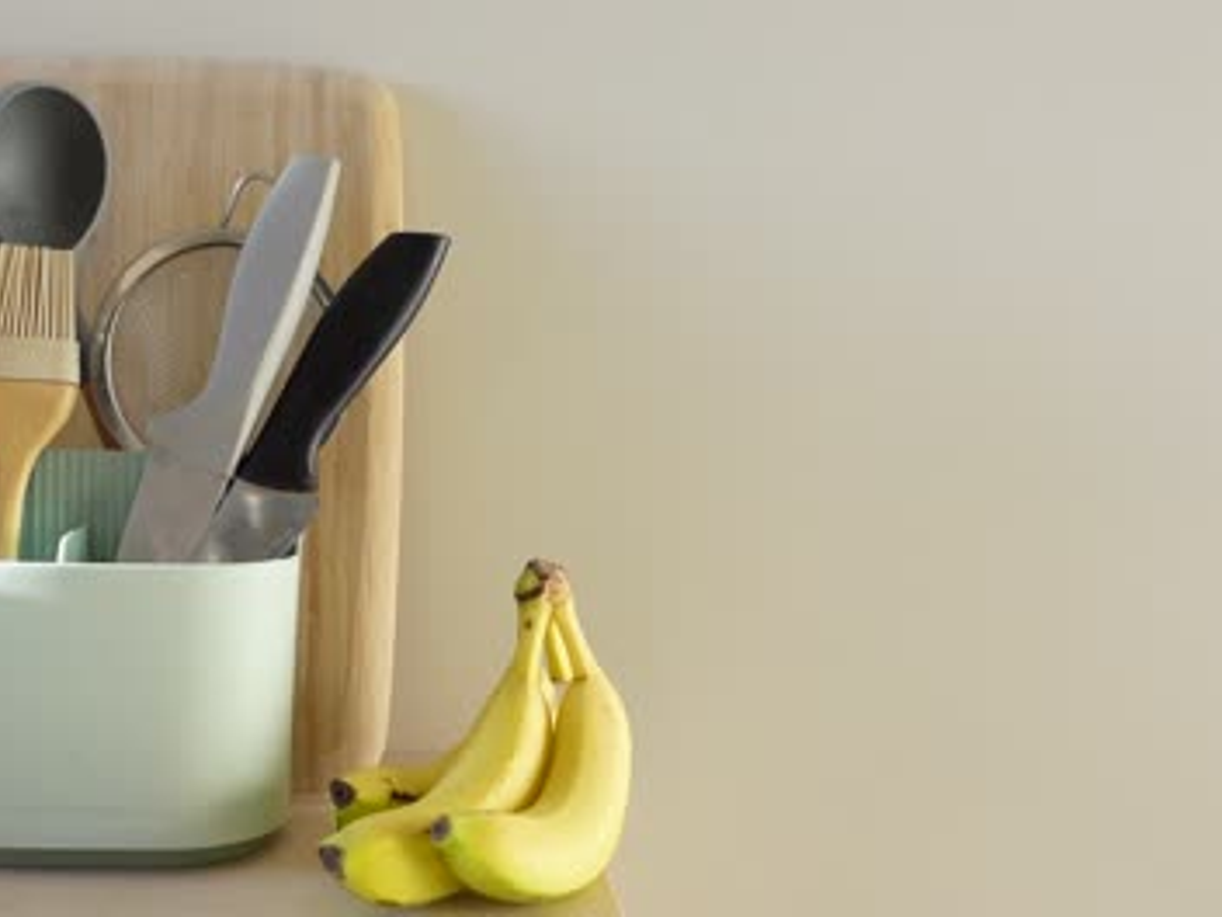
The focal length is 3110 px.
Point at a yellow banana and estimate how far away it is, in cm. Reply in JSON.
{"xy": [466, 772], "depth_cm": 134.5}
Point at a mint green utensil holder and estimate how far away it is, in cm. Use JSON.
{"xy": [78, 706], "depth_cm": 134.2}
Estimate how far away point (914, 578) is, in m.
1.567
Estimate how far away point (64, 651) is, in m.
1.338
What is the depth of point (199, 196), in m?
1.508
